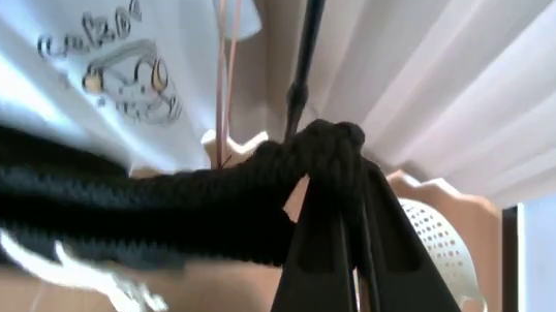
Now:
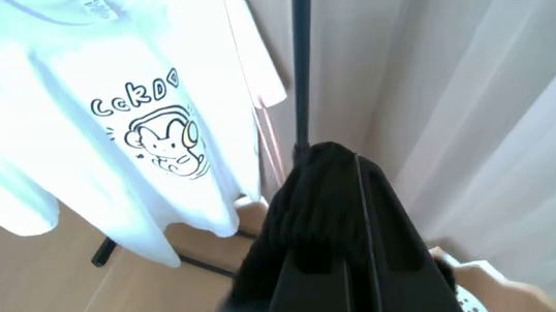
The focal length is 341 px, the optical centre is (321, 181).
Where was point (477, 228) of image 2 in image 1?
[440, 151]
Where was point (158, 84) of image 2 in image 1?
[121, 18]
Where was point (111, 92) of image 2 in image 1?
[64, 30]
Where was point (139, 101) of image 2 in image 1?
[100, 41]
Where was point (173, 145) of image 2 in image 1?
[142, 90]
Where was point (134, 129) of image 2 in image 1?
[95, 72]
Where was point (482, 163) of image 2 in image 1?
[456, 92]
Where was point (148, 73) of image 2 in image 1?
[108, 5]
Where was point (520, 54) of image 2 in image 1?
out of view
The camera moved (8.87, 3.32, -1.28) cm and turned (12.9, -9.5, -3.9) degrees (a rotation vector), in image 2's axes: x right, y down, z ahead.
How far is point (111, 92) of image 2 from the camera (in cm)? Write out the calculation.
Match in image 1: (64, 30)
Lens distortion: small
Without the rotation = (64, 30) rotated by (-12.9, 9.5, 3.9) degrees = (163, 112)
Parallax in x = 163 − 111 = 52 px
Pixels from centre = 163 − 321 = -158 px
Depth = (focal length × move right − pixels from centre × move ahead) ÷ parallax = (341 × 8.87 − (-158) × (-1.28)) ÷ 52 = (3024.67 − 202.24) ÷ 52 = 2822.43 ÷ 52 = 54.3 cm
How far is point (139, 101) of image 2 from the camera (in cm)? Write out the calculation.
Match in image 1: (100, 41)
Lens distortion: small
Without the rotation = (100, 41) rotated by (-12.9, 9.5, 3.9) degrees = (190, 121)
Parallax in x = 190 − 139 = 51 px
Pixels from centre = 190 − 321 = -131 px
Depth = (focal length × move right − pixels from centre × move ahead) ÷ parallax = (341 × 8.87 − (-131) × (-1.28)) ÷ 51 = (3024.67 − 167.68) ÷ 51 = 2856.99 ÷ 51 = 56.0 cm
